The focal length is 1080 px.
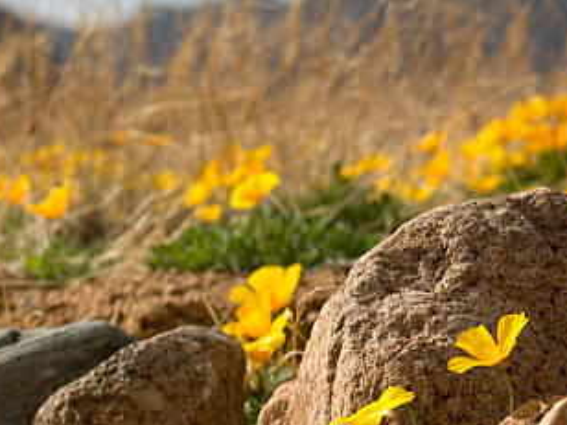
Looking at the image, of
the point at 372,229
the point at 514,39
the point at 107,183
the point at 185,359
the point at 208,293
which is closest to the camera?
the point at 185,359

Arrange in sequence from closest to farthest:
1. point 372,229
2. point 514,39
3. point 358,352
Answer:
point 358,352 < point 372,229 < point 514,39

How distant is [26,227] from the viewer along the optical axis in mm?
5725

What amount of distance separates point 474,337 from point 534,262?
546mm

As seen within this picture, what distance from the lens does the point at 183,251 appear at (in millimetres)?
4633

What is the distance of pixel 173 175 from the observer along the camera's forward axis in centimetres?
606

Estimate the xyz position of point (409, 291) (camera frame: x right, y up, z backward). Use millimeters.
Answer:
(235, -149, -2042)

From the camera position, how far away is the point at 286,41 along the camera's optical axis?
584 cm

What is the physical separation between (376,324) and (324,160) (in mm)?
3971

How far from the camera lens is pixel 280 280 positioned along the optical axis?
262 centimetres

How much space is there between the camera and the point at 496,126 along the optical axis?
503 centimetres

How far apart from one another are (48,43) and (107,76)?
598mm

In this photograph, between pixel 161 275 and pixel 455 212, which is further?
pixel 161 275

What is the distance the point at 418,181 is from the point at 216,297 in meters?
2.77

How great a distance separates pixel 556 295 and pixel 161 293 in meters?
2.40

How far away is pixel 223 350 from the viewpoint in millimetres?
2690

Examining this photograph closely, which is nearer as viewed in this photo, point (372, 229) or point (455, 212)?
point (455, 212)

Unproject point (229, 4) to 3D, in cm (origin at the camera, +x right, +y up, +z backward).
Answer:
(-29, 110, -577)

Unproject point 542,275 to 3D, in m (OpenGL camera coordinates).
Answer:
(0.49, -0.12, -2.09)

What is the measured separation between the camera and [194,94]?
5856 millimetres

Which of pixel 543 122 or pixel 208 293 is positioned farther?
pixel 543 122

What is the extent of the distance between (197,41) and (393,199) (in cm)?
150

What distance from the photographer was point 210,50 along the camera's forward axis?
5.64m
